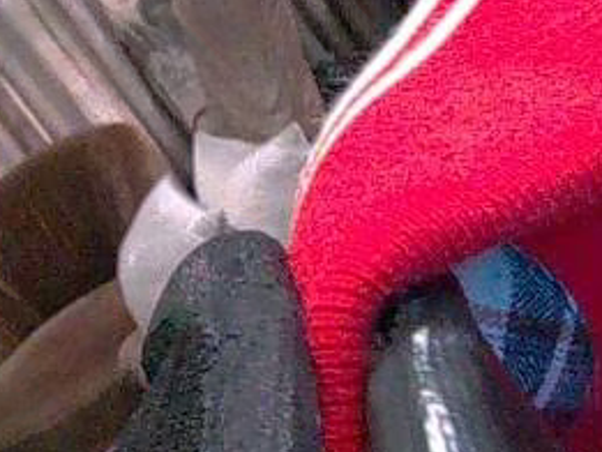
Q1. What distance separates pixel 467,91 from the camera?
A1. around 89 millimetres

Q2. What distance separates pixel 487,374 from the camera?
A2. around 68 millimetres

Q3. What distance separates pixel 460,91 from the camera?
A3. around 89 millimetres

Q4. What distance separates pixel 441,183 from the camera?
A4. around 79 millimetres

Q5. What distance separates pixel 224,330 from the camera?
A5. around 71 millimetres

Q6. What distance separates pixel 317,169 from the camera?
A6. around 90 millimetres

